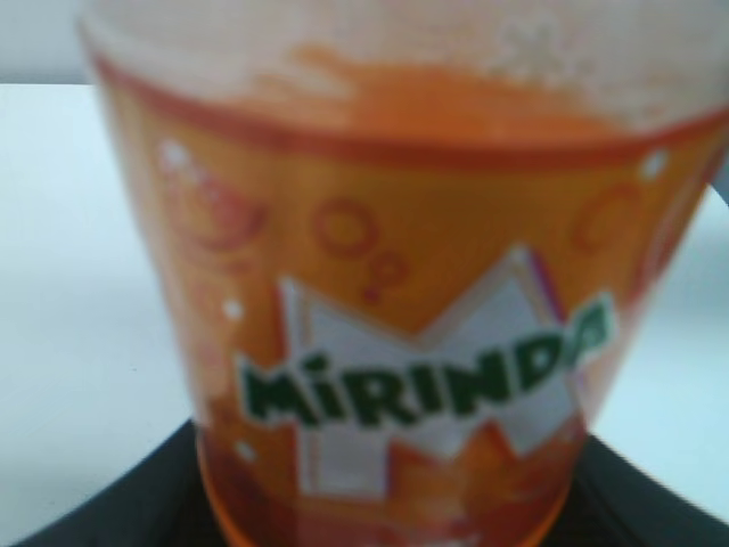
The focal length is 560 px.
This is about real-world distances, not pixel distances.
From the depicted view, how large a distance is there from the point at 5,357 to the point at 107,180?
10.7cm

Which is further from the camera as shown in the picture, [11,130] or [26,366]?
[11,130]

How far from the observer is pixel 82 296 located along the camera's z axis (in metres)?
0.240

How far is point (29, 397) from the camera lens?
208 mm

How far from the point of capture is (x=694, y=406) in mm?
224

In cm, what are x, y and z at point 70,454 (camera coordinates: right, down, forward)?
(-10.3, 6.7, 19.4)

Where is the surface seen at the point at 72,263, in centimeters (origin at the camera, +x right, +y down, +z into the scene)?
(-13.2, 0.3, 25.2)

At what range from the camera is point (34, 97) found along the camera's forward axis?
0.315 m

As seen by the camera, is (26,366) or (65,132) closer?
(26,366)

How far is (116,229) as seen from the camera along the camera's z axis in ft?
0.874

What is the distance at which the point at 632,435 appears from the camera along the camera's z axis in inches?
8.38

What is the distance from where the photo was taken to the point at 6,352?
0.721 feet

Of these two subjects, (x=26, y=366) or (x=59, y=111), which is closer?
(x=26, y=366)

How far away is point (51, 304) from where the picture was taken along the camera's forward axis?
0.236 meters

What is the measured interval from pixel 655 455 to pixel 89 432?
0.674 feet

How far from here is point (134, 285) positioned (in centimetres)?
24.7

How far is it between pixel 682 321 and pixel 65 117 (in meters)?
0.333

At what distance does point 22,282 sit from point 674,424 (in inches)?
10.79

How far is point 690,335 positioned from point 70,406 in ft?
0.843

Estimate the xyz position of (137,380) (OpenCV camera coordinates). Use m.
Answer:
(-0.088, 0.047, 0.216)
